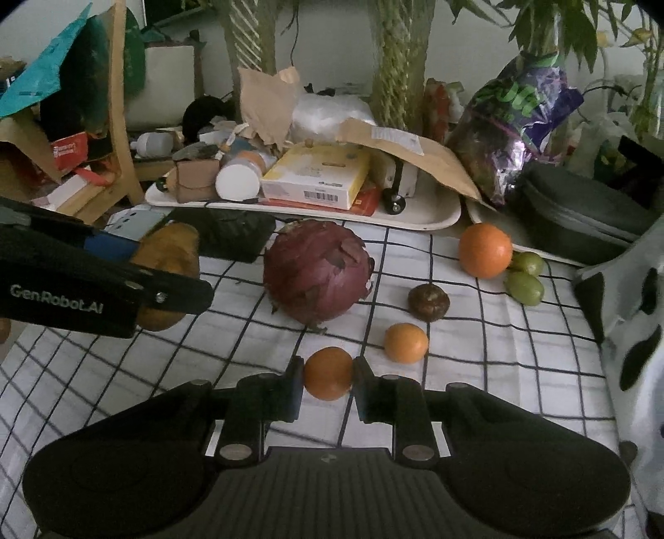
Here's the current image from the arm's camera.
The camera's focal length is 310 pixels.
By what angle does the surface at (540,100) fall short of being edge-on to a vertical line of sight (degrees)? 14
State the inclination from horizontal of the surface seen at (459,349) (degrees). 0
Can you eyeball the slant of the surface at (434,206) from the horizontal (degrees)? 13
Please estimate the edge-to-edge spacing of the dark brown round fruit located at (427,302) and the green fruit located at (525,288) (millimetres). 70
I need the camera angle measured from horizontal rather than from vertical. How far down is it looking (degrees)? 43
